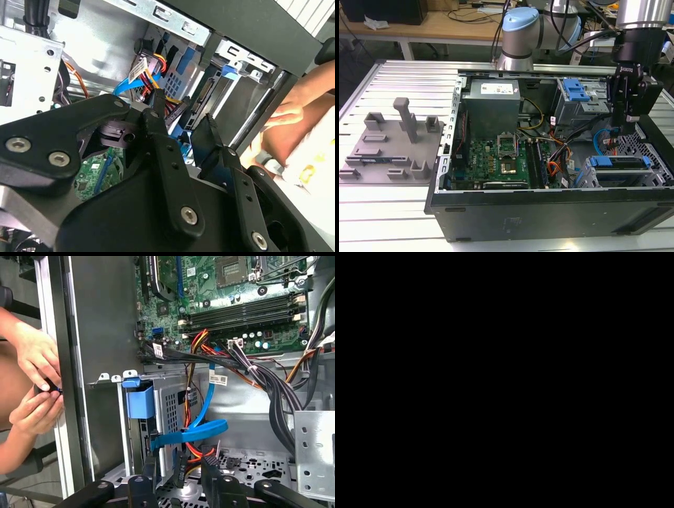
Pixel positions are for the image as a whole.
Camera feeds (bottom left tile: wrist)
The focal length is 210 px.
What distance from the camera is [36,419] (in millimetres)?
442

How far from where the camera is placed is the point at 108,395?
0.275 metres

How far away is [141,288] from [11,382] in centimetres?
55.4

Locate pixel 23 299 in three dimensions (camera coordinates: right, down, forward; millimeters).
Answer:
(-1222, -720, 1756)

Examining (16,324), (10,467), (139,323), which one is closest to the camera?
(139,323)

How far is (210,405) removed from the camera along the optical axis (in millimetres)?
330

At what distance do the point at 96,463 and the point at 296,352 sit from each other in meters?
0.281

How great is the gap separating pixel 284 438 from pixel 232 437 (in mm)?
150

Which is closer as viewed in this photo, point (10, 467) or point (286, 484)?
point (286, 484)

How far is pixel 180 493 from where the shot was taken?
0.222 m

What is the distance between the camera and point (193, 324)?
12.12 inches

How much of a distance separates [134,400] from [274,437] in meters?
0.213

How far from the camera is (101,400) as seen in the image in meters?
0.256

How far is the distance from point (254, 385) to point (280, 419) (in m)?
0.105

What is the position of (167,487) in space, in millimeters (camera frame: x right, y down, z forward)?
(1, 114, 229)

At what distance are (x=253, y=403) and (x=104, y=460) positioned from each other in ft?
0.713

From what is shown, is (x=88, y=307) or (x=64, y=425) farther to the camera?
(x=64, y=425)

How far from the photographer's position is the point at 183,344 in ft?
1.061

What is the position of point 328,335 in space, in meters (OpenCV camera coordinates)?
(0.195, -0.059, 0.246)

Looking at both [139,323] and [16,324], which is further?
[16,324]

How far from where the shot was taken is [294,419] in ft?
0.462

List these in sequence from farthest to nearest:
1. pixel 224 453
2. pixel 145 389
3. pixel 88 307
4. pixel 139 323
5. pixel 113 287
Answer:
pixel 139 323
pixel 224 453
pixel 113 287
pixel 88 307
pixel 145 389

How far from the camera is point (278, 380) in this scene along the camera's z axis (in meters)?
0.210
